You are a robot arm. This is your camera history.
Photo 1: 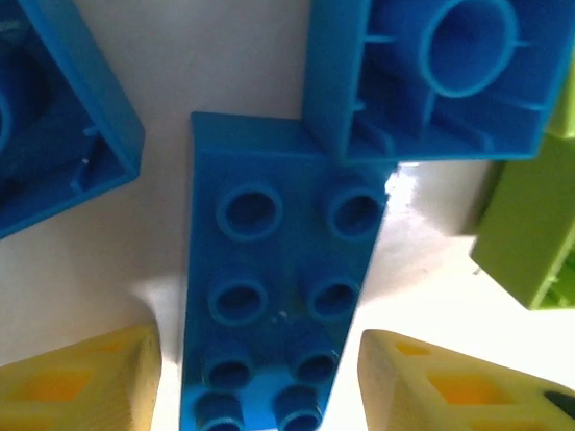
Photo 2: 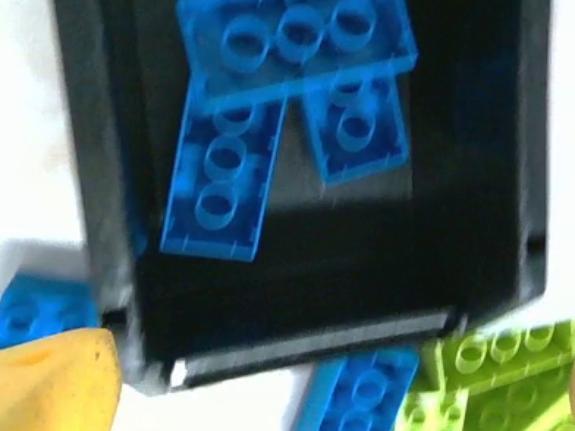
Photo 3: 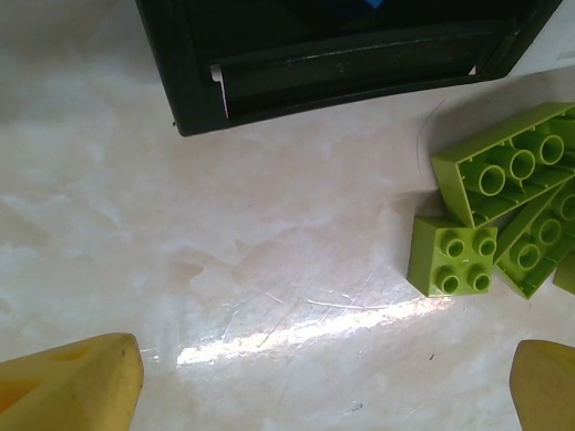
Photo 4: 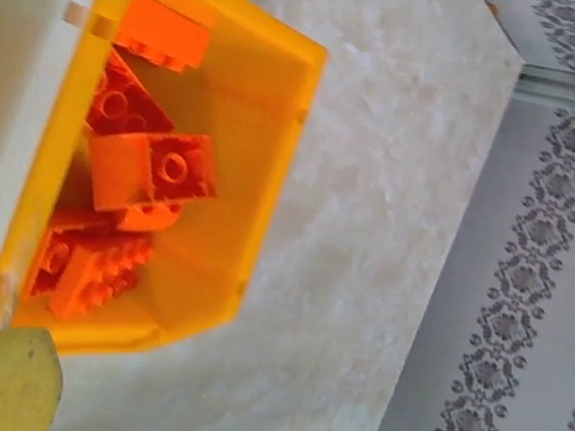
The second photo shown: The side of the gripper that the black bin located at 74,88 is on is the left.
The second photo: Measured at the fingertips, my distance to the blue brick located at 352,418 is 15.0 centimetres.
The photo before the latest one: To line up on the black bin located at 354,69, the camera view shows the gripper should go up.
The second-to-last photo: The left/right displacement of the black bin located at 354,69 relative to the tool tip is 0.8 centimetres right.
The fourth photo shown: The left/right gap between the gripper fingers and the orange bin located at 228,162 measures 5.9 centimetres left.
